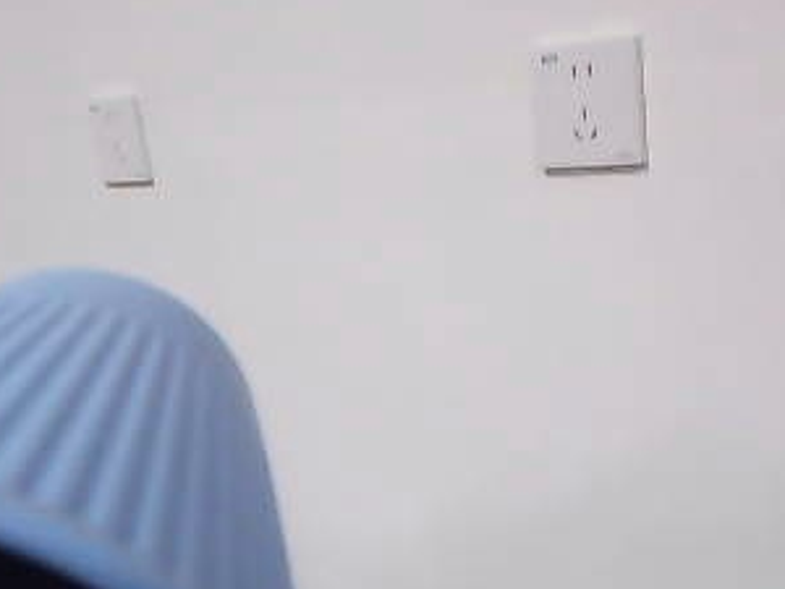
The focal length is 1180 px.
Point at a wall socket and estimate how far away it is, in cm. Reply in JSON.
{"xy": [587, 82], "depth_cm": 78.2}
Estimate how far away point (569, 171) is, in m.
0.821
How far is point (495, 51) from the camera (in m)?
0.817
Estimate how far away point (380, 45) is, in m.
0.873
